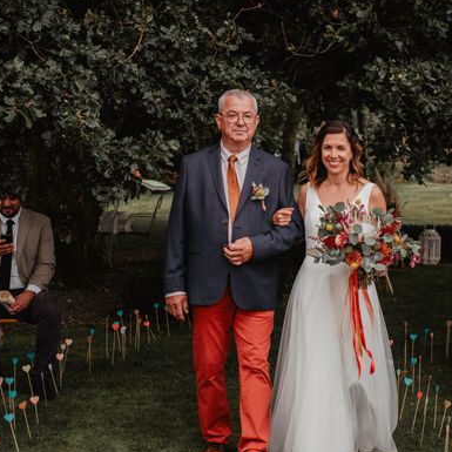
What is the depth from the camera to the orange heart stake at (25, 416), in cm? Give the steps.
Opposite edges: (23, 400), (28, 438)
True span across the line of sight ≈ 26.7 cm
Span in pixels = sqrt((28 - 23)^2 + (438 - 400)^2) = 38 px
Focal length ≈ 810 px
Distance from the camera = focal length * true span / span in pixels = 810 * 26.7 / 38 = 569.1 cm
